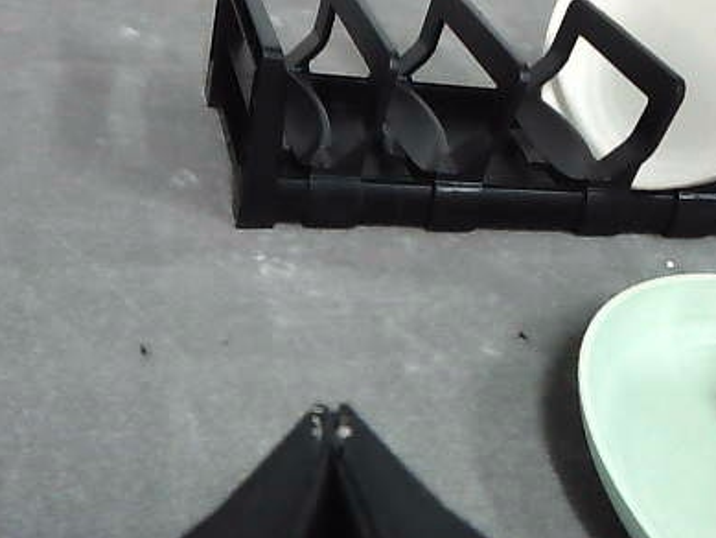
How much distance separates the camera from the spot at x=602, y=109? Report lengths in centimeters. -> 45.3
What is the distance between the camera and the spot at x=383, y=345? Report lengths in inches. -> 12.0
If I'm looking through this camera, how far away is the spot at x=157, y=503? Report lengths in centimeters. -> 23.0
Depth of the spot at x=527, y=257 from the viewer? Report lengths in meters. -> 0.372
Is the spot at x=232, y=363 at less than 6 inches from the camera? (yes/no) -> no
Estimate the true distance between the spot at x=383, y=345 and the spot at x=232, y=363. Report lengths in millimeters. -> 57
